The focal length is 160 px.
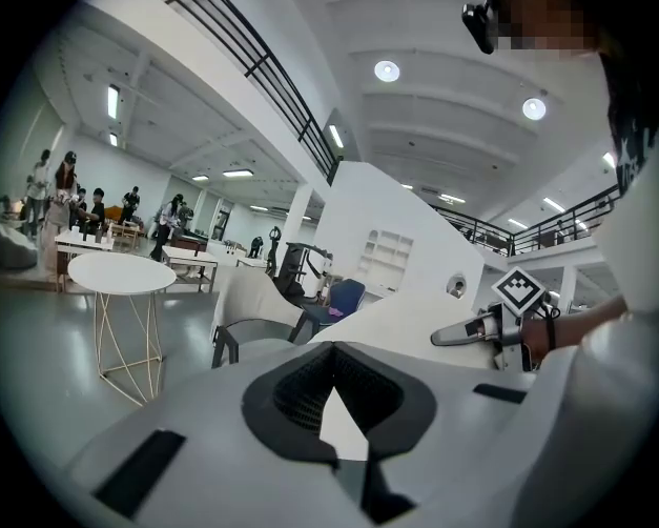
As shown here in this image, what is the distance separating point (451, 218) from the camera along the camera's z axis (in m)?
4.51

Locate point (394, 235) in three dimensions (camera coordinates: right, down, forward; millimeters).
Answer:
(1366, -610, 3158)

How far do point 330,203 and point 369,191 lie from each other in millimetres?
994

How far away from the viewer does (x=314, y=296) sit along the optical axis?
2.72m

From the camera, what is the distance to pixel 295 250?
2.55 metres

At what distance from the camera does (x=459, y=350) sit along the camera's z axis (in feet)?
0.61

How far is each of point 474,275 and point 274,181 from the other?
532.7 cm

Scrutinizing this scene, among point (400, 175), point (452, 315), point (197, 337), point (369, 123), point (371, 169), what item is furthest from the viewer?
point (400, 175)

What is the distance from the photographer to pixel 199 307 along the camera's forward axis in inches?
59.04

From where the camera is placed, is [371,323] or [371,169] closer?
[371,323]

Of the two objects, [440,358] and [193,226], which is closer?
[440,358]

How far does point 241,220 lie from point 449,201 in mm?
9534

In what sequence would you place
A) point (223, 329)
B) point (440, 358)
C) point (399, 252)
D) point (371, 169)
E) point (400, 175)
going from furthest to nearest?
point (400, 175) > point (371, 169) > point (399, 252) > point (223, 329) > point (440, 358)

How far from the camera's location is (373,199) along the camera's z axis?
3.45m

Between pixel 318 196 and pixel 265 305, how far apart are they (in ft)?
11.11

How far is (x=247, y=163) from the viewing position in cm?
318.8

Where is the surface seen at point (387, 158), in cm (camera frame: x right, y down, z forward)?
(240.4, -443.0, 570.5)

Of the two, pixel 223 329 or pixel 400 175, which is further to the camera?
pixel 400 175

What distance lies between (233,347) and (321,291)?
2.73 m

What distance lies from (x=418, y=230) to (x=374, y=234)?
3.122 feet

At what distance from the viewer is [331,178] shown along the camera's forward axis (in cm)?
396.2

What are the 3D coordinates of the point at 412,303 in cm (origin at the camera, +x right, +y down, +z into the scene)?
(17.4, 8.3, 30.5)

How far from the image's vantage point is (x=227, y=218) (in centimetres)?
509.5
